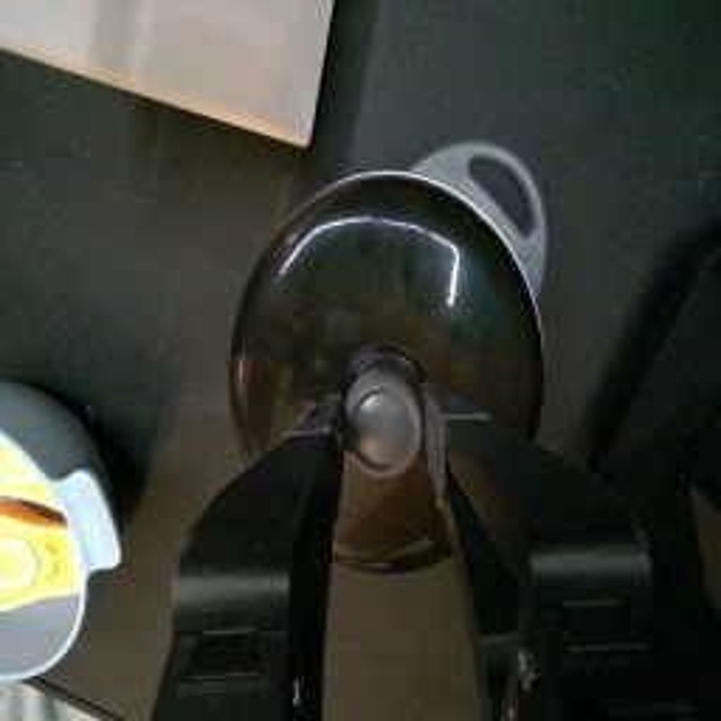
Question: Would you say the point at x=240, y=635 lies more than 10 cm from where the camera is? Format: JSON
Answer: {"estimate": false}

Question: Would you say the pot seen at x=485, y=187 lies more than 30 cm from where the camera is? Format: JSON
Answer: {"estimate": false}

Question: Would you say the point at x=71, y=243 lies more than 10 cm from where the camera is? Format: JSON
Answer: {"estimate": true}

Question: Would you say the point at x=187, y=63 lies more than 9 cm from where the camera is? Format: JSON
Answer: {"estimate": true}

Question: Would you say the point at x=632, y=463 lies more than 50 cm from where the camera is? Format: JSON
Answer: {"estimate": false}

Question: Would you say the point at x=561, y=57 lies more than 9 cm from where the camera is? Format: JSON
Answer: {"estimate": true}

